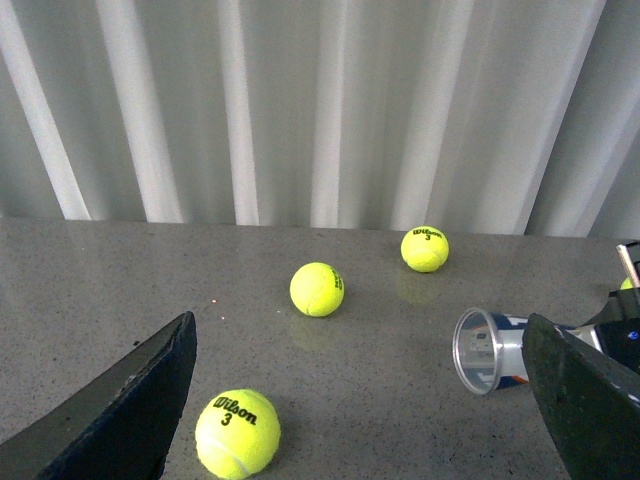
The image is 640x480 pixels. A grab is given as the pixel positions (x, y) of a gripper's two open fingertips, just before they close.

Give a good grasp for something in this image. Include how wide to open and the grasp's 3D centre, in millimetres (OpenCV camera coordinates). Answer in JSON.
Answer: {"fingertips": [[398, 250], [451, 251]], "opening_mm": 81, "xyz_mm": [158, 7, 597]}

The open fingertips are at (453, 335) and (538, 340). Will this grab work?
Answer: Yes

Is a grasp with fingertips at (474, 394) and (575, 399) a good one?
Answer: No

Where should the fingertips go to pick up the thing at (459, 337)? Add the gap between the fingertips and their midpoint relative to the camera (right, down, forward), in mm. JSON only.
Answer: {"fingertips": [[452, 333], [533, 333]], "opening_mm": 80, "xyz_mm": [166, 83, 380]}

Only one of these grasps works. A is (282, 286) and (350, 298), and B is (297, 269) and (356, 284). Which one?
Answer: A

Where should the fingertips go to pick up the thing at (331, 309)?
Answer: [[285, 287], [348, 295]]

